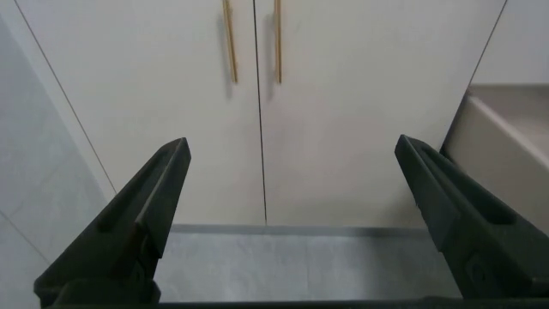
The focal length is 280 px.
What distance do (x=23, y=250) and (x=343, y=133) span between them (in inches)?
26.88

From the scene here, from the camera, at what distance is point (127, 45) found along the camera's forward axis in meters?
0.503

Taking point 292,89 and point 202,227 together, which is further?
point 202,227

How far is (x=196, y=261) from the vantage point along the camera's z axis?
0.870 metres

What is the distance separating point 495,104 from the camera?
1.876 feet

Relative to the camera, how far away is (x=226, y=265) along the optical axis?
86.1 centimetres

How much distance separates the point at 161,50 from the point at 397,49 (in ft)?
1.411

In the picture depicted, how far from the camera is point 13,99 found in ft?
1.646

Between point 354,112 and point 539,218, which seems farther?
point 354,112

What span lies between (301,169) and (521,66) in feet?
1.586

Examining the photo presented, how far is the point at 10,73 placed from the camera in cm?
49.5

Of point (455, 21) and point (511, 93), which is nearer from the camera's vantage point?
point (455, 21)

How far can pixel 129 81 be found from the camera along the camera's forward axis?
55.0 centimetres

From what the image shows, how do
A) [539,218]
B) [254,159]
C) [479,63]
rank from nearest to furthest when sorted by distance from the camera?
[539,218] < [479,63] < [254,159]

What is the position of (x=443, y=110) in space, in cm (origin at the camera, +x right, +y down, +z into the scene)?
(35.7, -10.0, 57.5)

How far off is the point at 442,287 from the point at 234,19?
0.887 m

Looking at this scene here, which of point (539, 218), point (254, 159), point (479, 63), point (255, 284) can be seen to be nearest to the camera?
point (539, 218)

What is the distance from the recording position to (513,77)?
53.1 cm

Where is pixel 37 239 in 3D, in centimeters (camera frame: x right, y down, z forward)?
(-47.9, 16.4, 55.8)

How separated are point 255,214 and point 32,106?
22.28 inches

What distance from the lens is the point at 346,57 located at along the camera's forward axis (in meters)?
0.510

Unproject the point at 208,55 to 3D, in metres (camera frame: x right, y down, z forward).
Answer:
(-0.120, -0.191, 0.514)

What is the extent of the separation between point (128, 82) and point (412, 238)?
3.077ft
